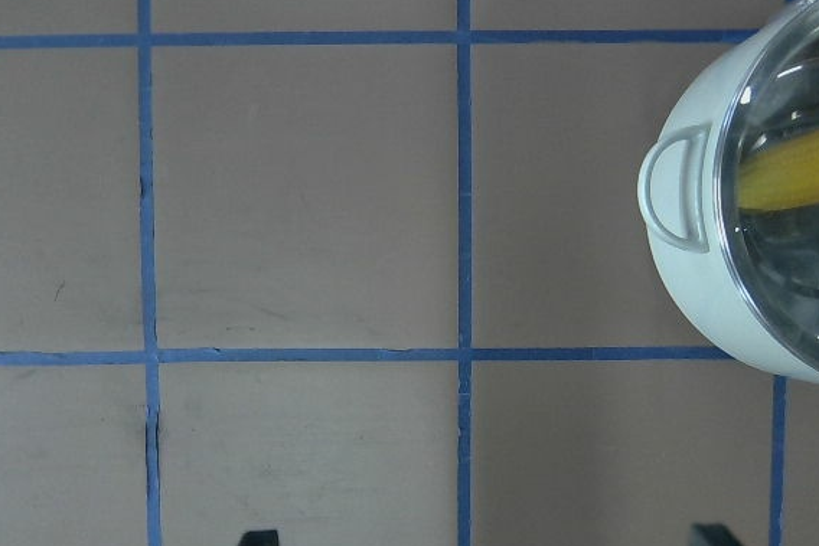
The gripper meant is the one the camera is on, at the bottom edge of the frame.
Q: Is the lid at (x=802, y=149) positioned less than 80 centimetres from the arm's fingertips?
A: yes
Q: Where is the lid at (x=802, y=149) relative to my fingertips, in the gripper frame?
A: right 22.5 centimetres, up 12.7 centimetres and forward 27.4 centimetres
